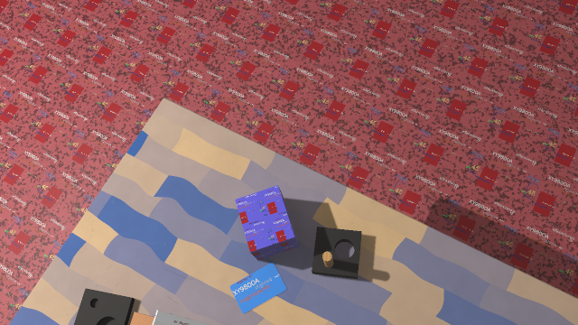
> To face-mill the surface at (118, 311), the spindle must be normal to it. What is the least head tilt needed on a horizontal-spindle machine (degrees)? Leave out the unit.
90
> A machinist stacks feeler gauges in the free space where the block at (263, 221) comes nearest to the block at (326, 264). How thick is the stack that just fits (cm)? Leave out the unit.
2.9
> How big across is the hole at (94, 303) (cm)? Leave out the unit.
1.6
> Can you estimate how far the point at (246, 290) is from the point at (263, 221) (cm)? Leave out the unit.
13.1
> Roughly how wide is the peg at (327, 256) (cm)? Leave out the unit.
1.6
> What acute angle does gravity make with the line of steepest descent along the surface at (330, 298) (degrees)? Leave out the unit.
90
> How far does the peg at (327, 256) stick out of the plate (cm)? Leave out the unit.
5.8
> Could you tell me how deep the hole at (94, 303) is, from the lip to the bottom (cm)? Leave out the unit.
0.7
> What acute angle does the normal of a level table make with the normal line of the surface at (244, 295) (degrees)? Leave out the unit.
0
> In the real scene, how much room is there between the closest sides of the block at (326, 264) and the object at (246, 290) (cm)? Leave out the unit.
5.1
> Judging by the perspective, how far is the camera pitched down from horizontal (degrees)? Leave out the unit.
68
